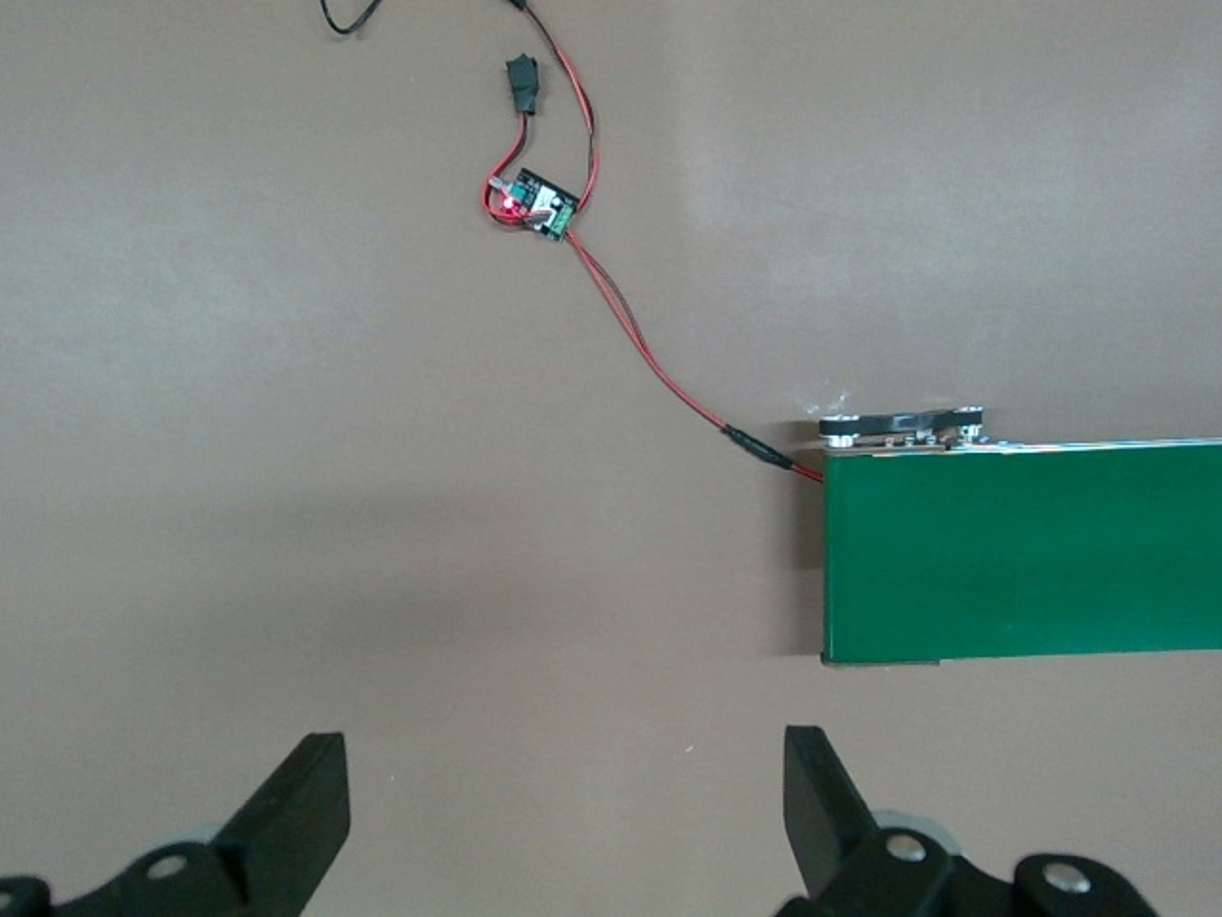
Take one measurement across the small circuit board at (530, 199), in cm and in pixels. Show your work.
Real span ≈ 5.0 cm
Endpoints: (508, 187), (568, 221)
Span in the image = √((568 - 508)² + (221 - 187)²) = 69 px
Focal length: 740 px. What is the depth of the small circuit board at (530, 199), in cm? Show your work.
Distance = focal length · real span / span in the image = 740 · 5.0 / 69 = 53.6 cm
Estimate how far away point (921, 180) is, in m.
0.541
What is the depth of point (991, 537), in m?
0.509
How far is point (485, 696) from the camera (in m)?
0.611
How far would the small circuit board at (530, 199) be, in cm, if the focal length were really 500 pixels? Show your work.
Distance = focal length · real span / span in the image = 500 · 5.0 / 69 = 36.2 cm
